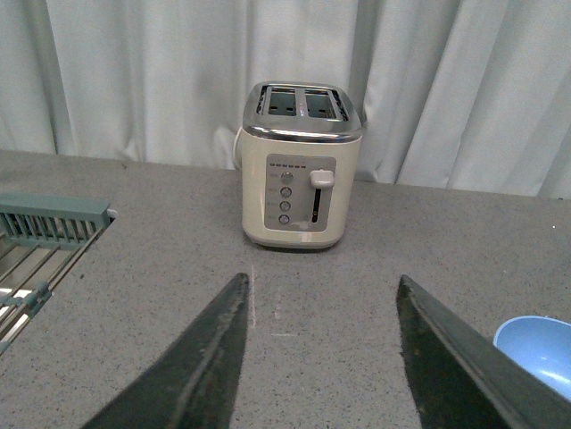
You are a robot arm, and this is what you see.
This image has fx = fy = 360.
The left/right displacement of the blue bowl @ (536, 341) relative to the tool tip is 0.254 meters right.
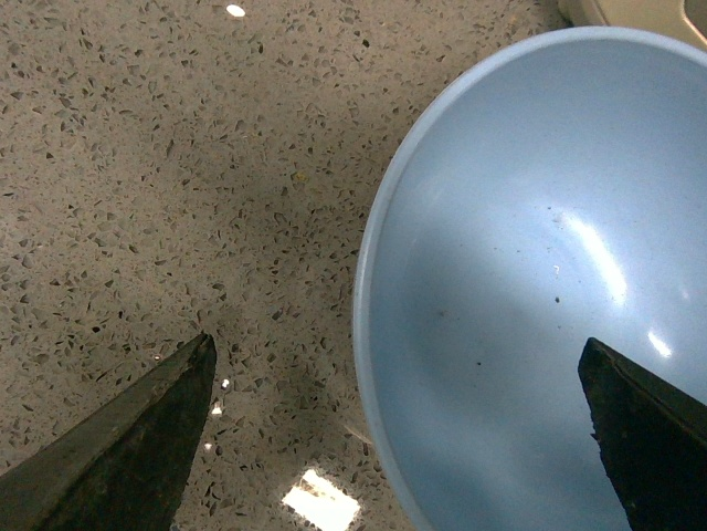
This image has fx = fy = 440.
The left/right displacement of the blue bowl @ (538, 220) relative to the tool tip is 0.052 meters right.
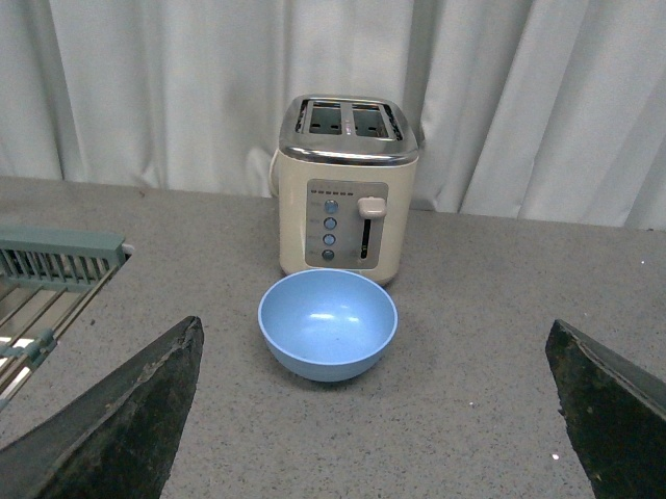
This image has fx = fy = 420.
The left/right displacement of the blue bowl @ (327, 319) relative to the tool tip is 0.016 meters left.
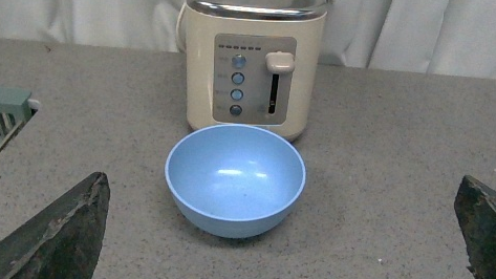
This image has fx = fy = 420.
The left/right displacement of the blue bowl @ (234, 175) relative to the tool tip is 0.016 meters left.
